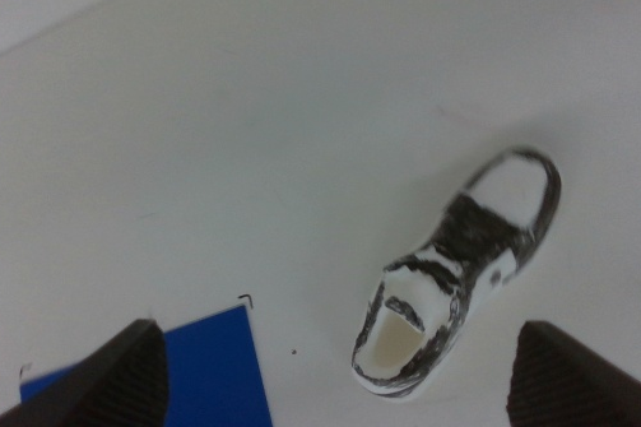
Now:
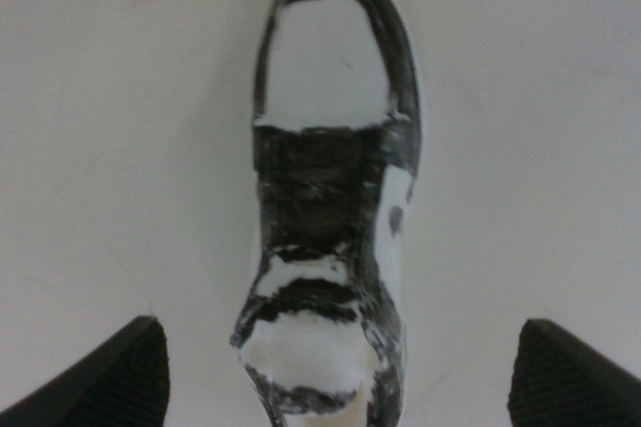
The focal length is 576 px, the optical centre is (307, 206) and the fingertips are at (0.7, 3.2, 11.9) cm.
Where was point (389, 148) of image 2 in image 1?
[517, 242]
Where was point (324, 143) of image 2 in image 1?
[489, 218]
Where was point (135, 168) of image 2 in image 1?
[375, 179]
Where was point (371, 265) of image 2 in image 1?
[473, 281]
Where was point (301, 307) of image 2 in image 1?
[430, 273]
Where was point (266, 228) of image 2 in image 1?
[436, 233]
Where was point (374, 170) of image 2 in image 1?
[503, 243]
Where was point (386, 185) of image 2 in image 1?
[504, 255]
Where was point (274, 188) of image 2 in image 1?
[452, 220]
